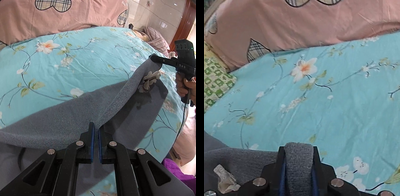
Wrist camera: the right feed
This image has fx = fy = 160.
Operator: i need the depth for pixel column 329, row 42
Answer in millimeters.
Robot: About 521 millimeters from the camera.
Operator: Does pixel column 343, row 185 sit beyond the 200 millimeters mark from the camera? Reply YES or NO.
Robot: NO.
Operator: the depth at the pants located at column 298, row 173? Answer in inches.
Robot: Somewhere near 3.7 inches.
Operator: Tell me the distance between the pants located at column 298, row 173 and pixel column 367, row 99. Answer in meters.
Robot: I get 0.203 meters.
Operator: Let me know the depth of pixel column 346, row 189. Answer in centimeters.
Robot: Roughly 6.8 centimeters.
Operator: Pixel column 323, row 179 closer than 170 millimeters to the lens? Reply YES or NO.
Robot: YES.
